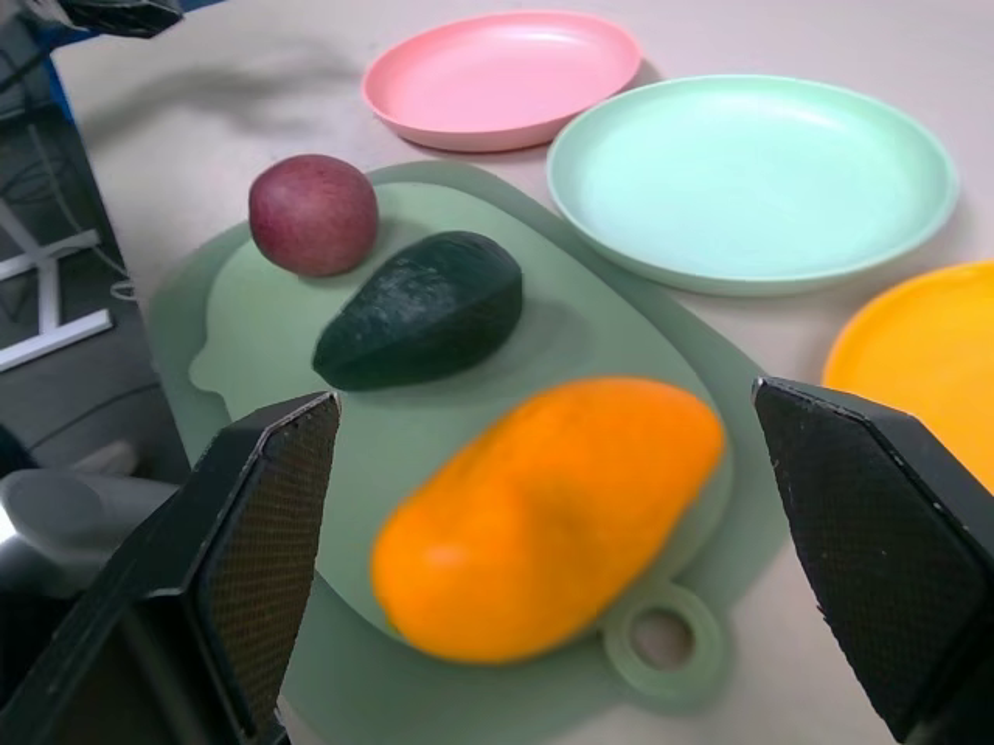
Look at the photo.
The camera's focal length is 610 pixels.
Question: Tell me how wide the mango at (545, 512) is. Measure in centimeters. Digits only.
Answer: 5.7

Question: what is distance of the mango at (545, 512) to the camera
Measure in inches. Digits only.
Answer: 6.2

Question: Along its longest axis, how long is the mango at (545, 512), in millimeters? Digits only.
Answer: 108

